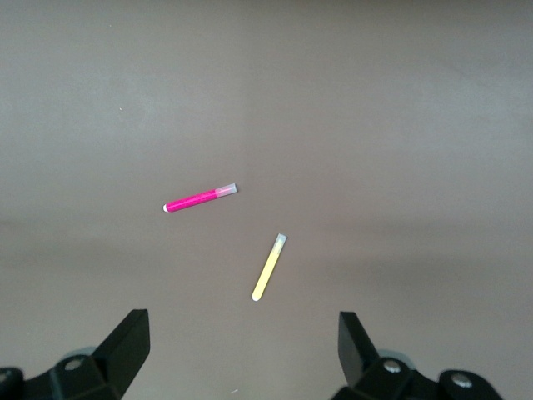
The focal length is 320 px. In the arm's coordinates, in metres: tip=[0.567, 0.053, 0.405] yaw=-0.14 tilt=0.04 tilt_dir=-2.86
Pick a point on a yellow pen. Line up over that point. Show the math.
Yellow pen: pixel (268, 267)
Spot straight below the gripper: (268, 204)
Offset right in the picture ≈ -0.002 m
Offset up in the picture ≈ -0.113 m
Picture right, in the arm's axes = (cos(yaw), sin(yaw)) = (cos(-0.14), sin(-0.14)) = (0.990, -0.140)
Picture up, in the arm's axes = (-sin(yaw), cos(yaw)) = (0.140, 0.990)
Move = offset right · picture right + offset up · picture up = -0.002 · (0.990, -0.140) + (-0.113) · (0.140, 0.990) = (-0.018, -0.112) m
New position = tip + move = (0.567, 0.053) + (-0.018, -0.112) = (0.549, -0.059) m
Distance to move = √((-0.018)² + (-0.112)²) = 0.113 m
Lined up already (within 0.02 m)? 0.113 ≥ 0.02, so no
